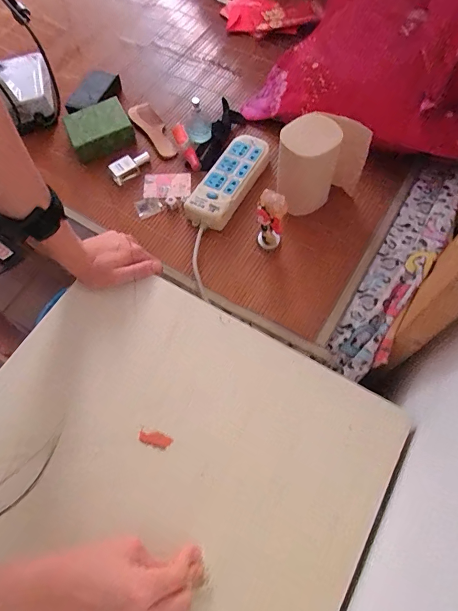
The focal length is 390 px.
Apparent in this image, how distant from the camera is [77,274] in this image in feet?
1.713

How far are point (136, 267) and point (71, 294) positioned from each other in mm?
98

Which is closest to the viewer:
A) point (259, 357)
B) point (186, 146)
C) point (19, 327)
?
point (259, 357)

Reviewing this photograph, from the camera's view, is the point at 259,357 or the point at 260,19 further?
the point at 260,19

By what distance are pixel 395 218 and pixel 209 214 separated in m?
0.321

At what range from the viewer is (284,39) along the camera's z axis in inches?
33.15

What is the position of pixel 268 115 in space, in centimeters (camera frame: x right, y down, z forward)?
(7.9, -38.0, 77.5)

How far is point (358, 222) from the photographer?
2.216 ft

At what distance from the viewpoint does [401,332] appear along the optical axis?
533 millimetres

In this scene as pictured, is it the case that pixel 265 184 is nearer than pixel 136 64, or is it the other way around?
pixel 265 184

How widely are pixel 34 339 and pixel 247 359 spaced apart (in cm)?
28.6

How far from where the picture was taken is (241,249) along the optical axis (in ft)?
2.181

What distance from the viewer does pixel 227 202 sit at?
66.9cm

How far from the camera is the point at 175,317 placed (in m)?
0.531

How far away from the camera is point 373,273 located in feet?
2.032

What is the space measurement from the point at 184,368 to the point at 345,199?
41.8 cm

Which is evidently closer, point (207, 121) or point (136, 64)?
point (207, 121)

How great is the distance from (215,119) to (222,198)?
0.233 meters

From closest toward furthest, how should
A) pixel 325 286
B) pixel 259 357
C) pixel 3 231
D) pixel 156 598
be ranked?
pixel 156 598
pixel 3 231
pixel 259 357
pixel 325 286

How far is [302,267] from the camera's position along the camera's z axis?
0.659 metres

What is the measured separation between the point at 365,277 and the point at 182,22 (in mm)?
824

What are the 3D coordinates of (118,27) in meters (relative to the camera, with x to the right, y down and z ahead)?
(-0.267, -0.669, 0.933)

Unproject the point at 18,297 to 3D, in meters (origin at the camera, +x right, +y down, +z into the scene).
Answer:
(-0.551, -0.020, 1.014)
